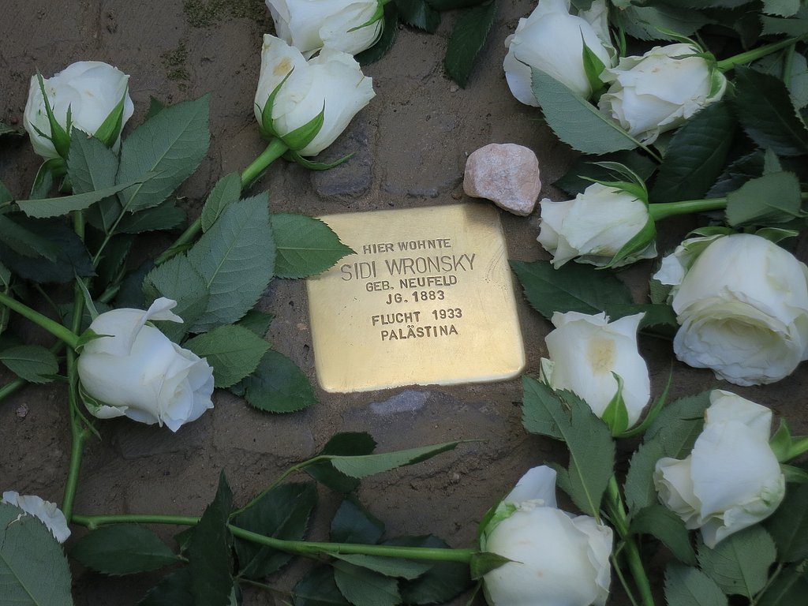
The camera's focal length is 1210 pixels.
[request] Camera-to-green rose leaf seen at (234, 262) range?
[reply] 0.556 meters
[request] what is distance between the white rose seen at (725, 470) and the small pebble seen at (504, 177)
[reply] 0.181 meters
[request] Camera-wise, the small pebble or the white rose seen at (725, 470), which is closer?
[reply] the white rose
